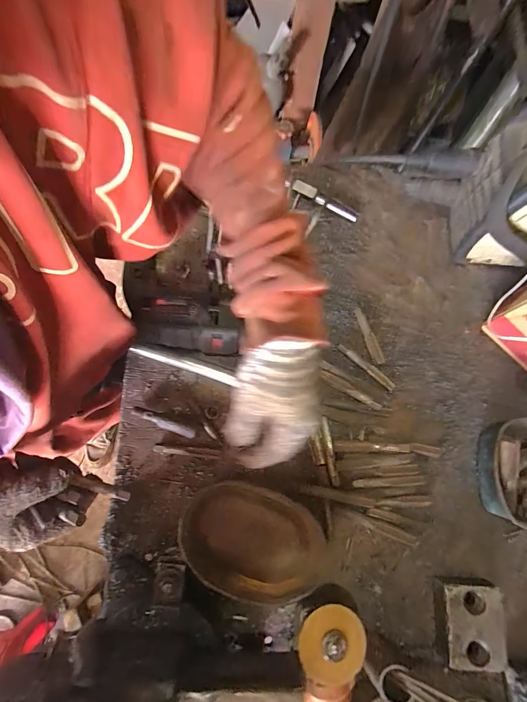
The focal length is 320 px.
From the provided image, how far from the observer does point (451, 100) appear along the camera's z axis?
104.9cm

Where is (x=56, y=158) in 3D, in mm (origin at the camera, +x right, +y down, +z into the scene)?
(-124, -110, 193)

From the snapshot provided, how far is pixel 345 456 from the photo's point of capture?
0.468 metres

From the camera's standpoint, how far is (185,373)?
49.6 cm

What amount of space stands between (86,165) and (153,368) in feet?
1.063

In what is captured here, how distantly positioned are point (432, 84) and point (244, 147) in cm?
107.8

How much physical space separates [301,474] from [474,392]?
0.311 meters

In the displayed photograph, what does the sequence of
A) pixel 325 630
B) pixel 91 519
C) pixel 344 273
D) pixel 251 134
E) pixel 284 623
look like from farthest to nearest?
pixel 91 519
pixel 344 273
pixel 284 623
pixel 325 630
pixel 251 134

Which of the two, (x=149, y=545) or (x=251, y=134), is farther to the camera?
(x=149, y=545)

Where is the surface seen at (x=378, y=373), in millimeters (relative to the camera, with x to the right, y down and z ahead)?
(177, 44, 517)

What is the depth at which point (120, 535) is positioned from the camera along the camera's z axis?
1.280 feet

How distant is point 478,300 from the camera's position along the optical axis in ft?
1.918

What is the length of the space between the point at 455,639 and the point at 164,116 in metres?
0.631

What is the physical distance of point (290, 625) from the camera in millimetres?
393

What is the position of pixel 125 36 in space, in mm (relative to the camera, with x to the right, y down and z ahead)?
(-74, -160, 184)

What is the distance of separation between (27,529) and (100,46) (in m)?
0.383

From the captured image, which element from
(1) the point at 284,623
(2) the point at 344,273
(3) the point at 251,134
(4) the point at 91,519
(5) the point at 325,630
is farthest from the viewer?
(4) the point at 91,519

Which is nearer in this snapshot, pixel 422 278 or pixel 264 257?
pixel 264 257

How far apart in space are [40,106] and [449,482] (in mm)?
588

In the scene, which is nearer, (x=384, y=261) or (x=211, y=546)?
(x=211, y=546)

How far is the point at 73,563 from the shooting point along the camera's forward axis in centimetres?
98.5

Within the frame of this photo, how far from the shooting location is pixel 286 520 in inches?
16.88

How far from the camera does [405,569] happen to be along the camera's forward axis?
0.436 metres
